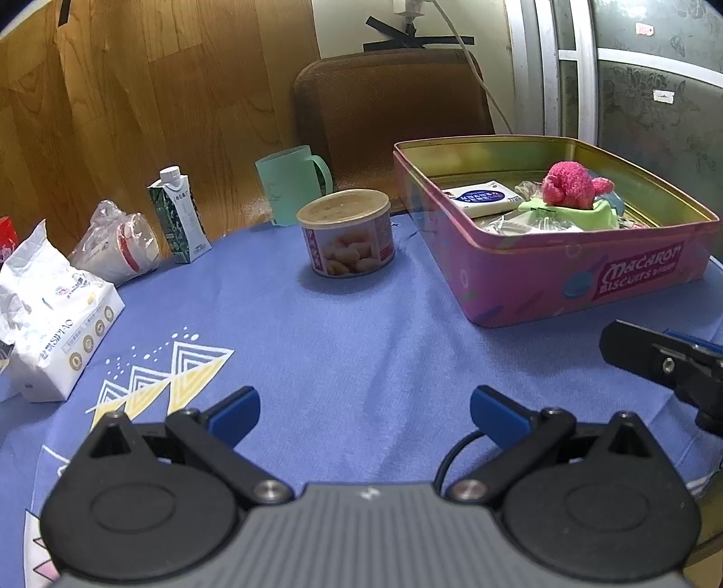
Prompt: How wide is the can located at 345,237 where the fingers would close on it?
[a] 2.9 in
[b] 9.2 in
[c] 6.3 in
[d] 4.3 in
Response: a

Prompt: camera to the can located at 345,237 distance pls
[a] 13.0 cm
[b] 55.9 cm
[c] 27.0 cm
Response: c

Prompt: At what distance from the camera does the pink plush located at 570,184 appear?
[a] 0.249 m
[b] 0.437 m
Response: a

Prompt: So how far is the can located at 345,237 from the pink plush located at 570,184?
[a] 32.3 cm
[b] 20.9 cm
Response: b

